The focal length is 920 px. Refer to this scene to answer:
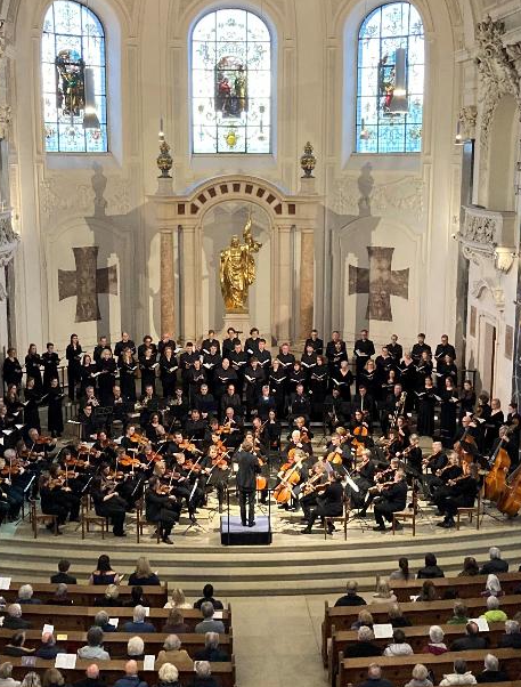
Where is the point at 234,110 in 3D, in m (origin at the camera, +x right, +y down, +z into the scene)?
(-0.66, -5.89, 22.99)

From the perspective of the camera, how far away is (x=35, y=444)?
609 inches

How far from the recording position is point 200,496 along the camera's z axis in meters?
14.8

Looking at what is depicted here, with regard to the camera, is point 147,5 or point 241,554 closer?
point 241,554

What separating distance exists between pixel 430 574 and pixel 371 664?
2182mm

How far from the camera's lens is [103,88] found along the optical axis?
22.1 m

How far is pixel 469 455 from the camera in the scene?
1489 cm

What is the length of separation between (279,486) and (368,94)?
1164cm

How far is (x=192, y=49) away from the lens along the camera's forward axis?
74.3 feet

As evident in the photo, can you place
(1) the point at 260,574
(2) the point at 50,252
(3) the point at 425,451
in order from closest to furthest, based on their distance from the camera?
(1) the point at 260,574
(3) the point at 425,451
(2) the point at 50,252

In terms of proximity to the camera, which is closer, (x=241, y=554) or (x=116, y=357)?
(x=241, y=554)

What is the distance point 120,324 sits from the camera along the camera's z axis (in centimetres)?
2272

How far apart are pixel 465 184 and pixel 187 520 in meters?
9.65

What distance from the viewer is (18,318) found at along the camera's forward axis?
67.0 feet

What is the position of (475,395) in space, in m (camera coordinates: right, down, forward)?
(4.50, 1.07, 19.64)

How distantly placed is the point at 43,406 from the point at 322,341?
627cm

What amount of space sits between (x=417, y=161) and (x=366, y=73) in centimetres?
259

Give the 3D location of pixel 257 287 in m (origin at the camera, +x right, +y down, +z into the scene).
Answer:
(-0.09, -1.42, 23.06)

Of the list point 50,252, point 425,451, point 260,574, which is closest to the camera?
point 260,574

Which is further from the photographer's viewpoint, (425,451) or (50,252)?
(50,252)

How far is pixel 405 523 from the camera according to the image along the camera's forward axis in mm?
15008

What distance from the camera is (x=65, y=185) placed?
21.5m

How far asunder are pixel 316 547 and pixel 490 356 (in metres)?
6.80
